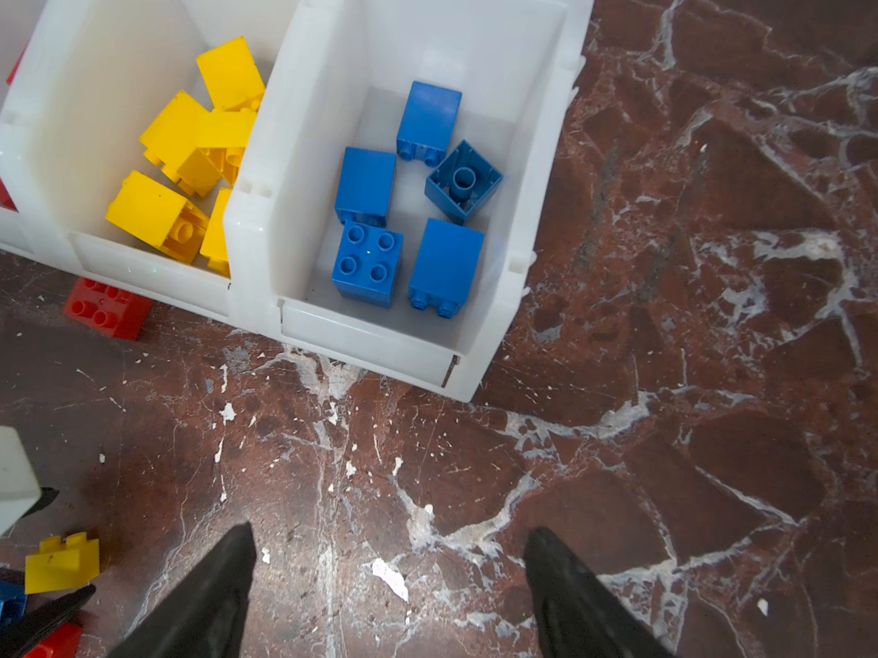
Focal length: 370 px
From the camera's view, would pushing the small yellow brick seen at <231, 76> on its right side make it slide toward the blue brick seen at <451, 245>?
A) no
B) yes
A
If the robot grabbed the blue brick seen at <451, 245> when it meant to grab the small yellow brick seen at <231, 76>, did it err to the right or left?
A) left
B) right
B
To crop the small yellow brick seen at <231, 76> out of the photo while keeping the six-stud yellow brick seen at <151, 211>, which edge should you trim from: bottom or top?
A) bottom
B) top
B
